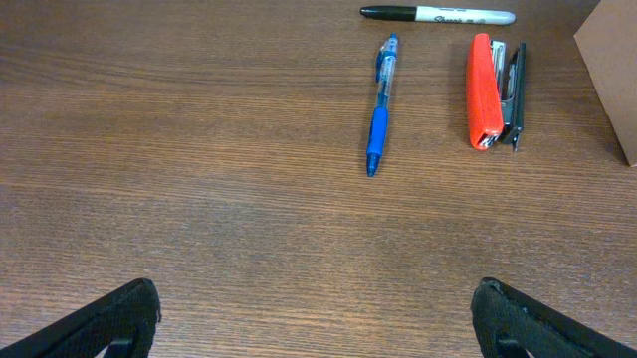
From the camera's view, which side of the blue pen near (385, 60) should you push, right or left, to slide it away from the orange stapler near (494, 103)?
right
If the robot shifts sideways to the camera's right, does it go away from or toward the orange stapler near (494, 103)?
toward
